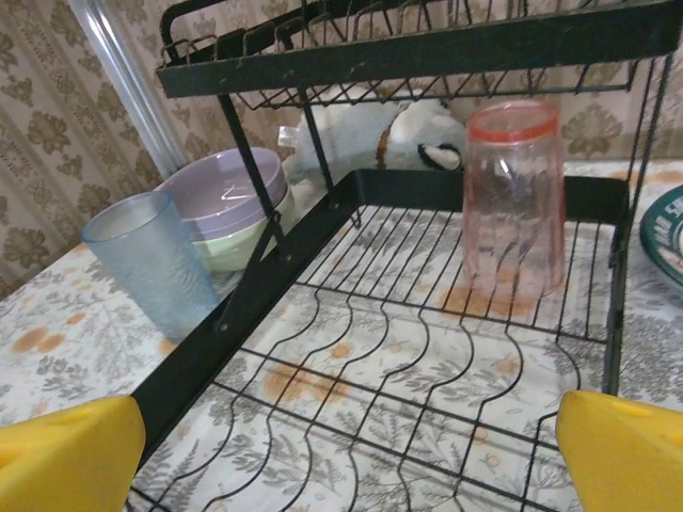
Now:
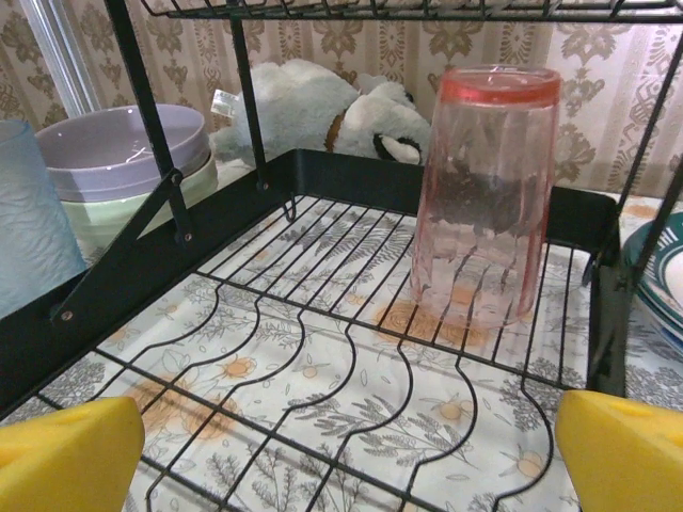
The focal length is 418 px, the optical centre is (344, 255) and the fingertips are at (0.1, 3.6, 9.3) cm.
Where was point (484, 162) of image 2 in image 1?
[507, 183]
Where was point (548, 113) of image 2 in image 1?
[550, 142]
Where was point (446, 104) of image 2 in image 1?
[473, 144]
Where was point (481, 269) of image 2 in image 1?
[517, 257]
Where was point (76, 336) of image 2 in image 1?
[228, 341]
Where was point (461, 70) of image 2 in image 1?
[482, 111]
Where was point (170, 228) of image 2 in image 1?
[275, 254]
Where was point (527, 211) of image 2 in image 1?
[545, 213]
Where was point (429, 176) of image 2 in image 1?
[468, 194]
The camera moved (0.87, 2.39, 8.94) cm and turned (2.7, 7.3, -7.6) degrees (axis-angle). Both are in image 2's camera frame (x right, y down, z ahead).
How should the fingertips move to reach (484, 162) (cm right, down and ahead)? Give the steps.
In image 1: (507, 183)
Lens distortion: small
Corrected for the turn = (507, 183) rotated by (-2.7, -7.3, 7.6) degrees = (454, 223)
Shift in y = 223 − 162 = 61 px
Pixels from centre = 223 − 255 = -32 px
Depth = (focal length × move down − pixels from centre × move ahead) / shift = (418 × 2.39 − (-32) × 8.94) / 61 = (999.02 − (-286.08)) / 61 = 1285.1 / 61 = 21.1 cm
Right of the camera = (x − centre x) × depth / focal length = (484 − 344) × 21.1 / 418 = 7.1 cm
Down from the camera = (y − centre y) × depth / focal length = (162 − 255) × 21.1 / 418 = -4.7 cm
Offset = (right, down, depth) − fingertips = (7.1, -4.7, 21.1) − (0.1, 3.6, 9.3) = (7.0, -8.3, 11.8) cm
Between the fingers? no
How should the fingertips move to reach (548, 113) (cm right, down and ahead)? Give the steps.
In image 1: (550, 142)
Lens distortion: small
Corrected for the turn = (550, 142) rotated by (-2.7, -7.3, 7.6) degrees = (497, 191)
Shift in y = 191 − 113 = 78 px
Pixels from centre = 191 − 255 = -64 px
Depth = (focal length × move down − pixels from centre × move ahead) / shift = (418 × 2.39 − (-64) × 8.94) / 78 = (999.02 − (-572.16)) / 78 = 1571.18 / 78 = 20.1 cm
Right of the camera = (x − centre x) × depth / focal length = (548 − 344) × 20.1 / 418 = 9.8 cm
Down from the camera = (y − centre y) × depth / focal length = (113 − 255) × 20.1 / 418 = -6.8 cm
Offset = (right, down, depth) − fingertips = (9.8, -6.8, 20.1) − (0.1, 3.6, 9.3) = (9.7, -10.4, 10.8) cm
Between the fingers? no
